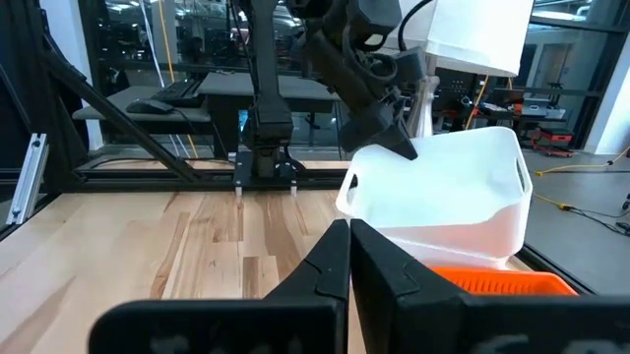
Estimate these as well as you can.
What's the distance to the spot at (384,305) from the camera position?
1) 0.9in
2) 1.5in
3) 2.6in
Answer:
3
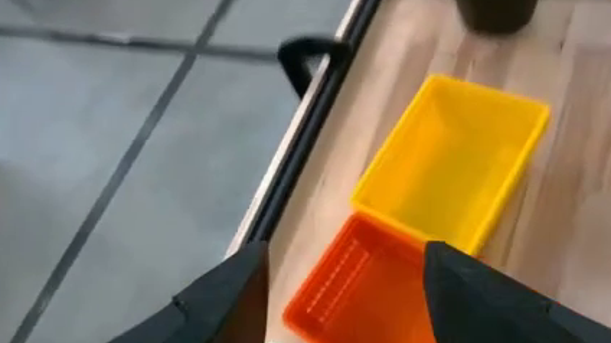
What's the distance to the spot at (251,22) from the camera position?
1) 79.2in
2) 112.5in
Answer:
1
